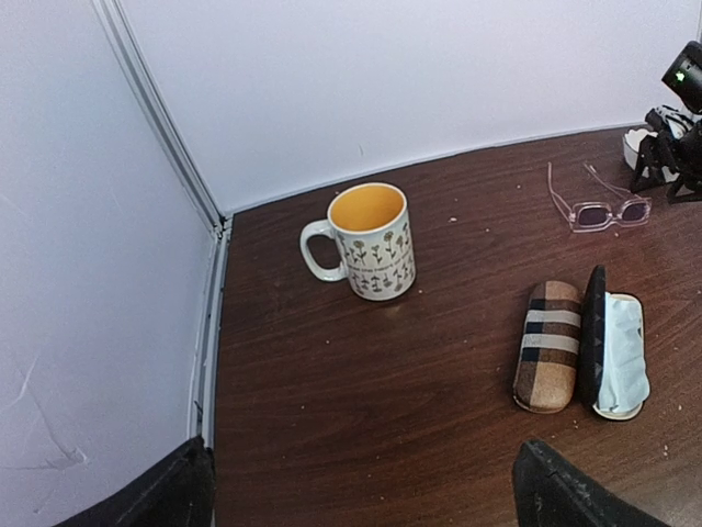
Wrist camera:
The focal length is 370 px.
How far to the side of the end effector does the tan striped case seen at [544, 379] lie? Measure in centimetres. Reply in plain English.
Measured left/right from the fingertips, the tan striped case seen at [544, 379] sits 17.1 centimetres to the right.
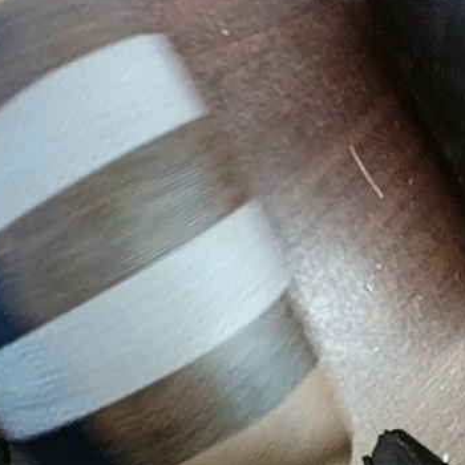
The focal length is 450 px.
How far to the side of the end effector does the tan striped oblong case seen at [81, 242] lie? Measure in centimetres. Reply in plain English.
Measured left/right from the fingertips, the tan striped oblong case seen at [81, 242] sits 1.7 centimetres to the left.
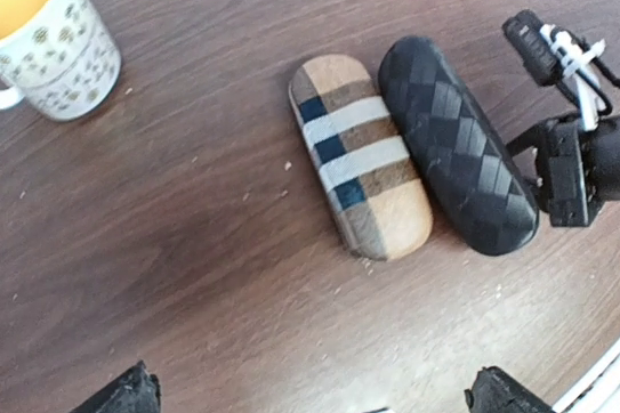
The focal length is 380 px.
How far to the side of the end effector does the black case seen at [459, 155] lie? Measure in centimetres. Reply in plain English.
Measured left/right from the fingertips, the black case seen at [459, 155] sits 9.1 centimetres to the right.
